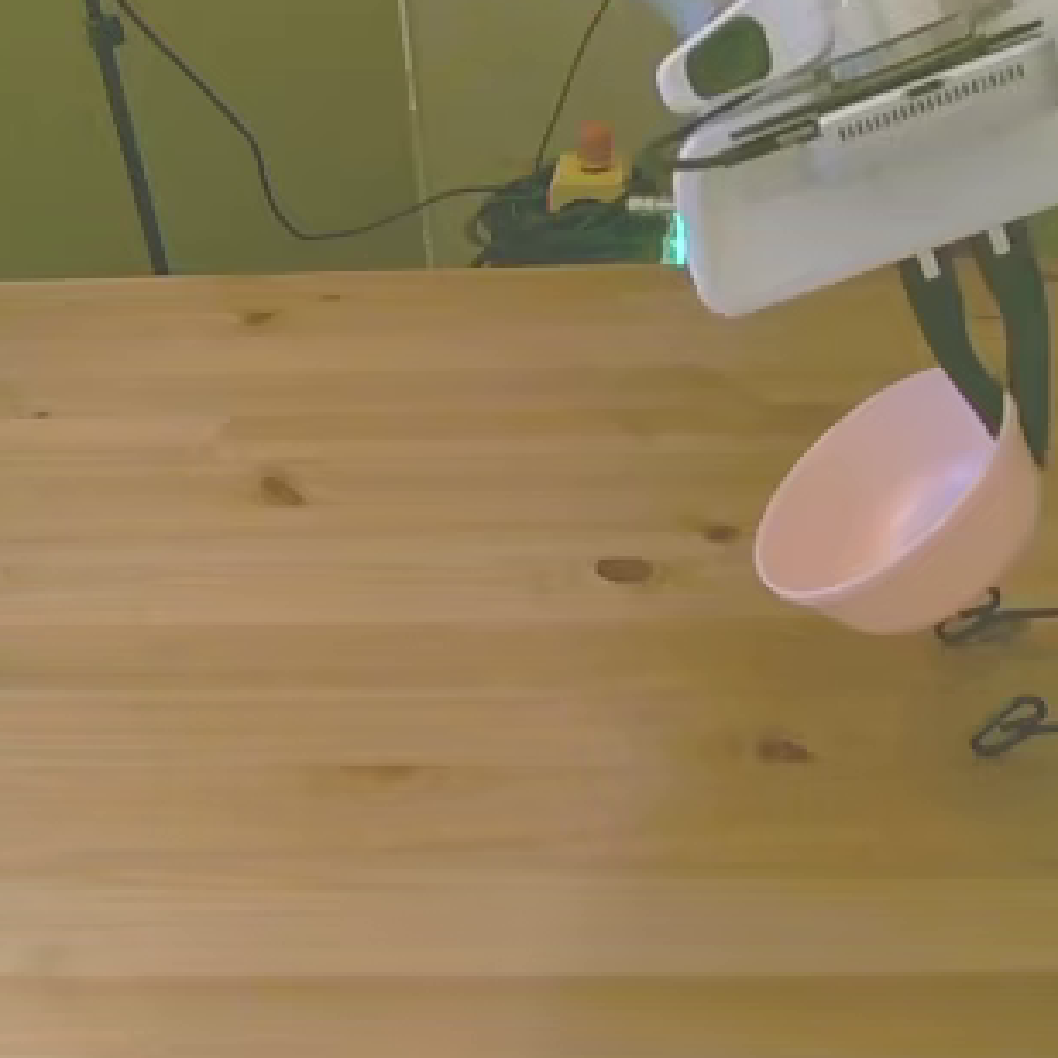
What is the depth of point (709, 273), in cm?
52.3
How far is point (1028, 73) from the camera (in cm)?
49.3
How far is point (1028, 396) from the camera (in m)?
0.526
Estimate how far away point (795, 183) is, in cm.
51.2
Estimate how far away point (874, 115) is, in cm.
50.4
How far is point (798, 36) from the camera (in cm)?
48.0
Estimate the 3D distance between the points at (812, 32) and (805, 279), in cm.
9.5
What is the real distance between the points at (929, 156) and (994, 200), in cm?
2.9
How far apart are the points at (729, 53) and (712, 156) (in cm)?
3.9
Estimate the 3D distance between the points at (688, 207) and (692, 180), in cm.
1.1
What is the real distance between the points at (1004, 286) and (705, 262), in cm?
11.4
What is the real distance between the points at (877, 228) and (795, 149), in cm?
4.3
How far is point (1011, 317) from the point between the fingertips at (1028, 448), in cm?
5.8
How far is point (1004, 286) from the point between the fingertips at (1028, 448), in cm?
7.0
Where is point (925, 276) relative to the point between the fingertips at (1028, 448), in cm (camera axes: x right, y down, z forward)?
-4.7, -6.7, -2.2
